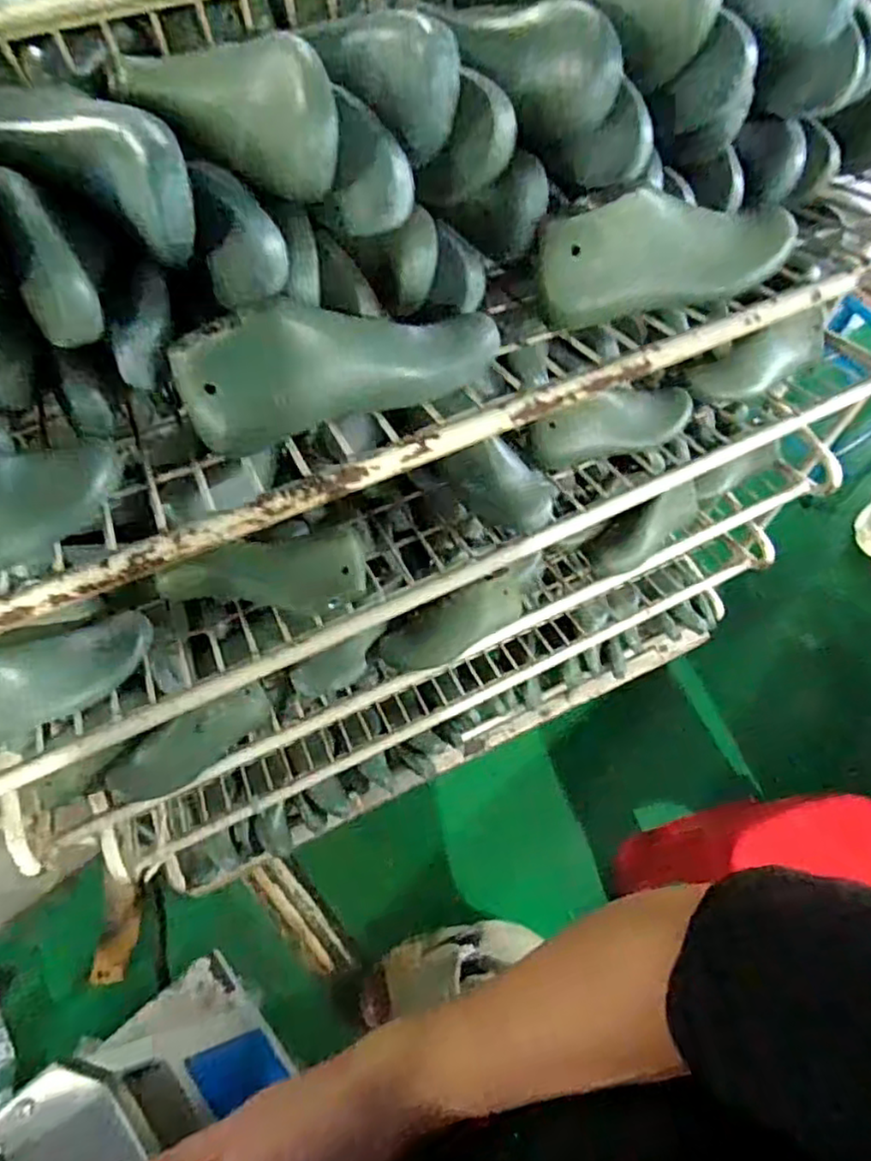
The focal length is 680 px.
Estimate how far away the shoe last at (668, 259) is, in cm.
47.0
